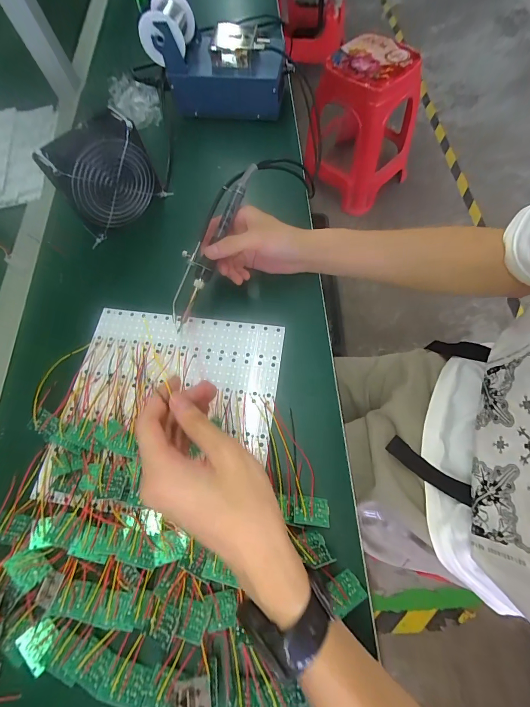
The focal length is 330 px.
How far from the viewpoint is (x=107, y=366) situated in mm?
402

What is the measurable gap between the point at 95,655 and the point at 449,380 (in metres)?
0.502

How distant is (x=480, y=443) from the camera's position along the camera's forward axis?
1.234ft

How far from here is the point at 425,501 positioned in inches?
15.60

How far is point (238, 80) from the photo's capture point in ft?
1.640

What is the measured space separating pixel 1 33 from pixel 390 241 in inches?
28.53

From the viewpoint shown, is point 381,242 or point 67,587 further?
point 381,242

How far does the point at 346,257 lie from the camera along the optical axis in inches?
15.38

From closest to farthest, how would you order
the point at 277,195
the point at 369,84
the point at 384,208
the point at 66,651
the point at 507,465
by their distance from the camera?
the point at 66,651 → the point at 507,465 → the point at 277,195 → the point at 369,84 → the point at 384,208

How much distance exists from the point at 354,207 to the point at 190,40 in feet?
3.466

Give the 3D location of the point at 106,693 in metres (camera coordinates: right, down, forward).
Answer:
(-0.128, 0.273, 0.272)

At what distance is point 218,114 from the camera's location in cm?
54.8

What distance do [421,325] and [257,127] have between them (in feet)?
3.084

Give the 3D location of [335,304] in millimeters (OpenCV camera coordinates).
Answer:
(257, -181, 1192)

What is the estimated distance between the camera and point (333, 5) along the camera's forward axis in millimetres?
1479

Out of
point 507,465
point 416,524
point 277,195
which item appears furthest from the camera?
point 277,195

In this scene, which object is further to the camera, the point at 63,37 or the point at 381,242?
the point at 63,37

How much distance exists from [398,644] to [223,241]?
108.0 cm

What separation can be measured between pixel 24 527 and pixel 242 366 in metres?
0.270

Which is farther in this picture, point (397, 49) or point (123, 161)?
point (397, 49)

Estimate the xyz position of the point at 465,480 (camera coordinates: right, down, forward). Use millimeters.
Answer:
(240, 152, 392)

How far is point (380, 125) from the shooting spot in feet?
3.929

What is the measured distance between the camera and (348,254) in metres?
0.389
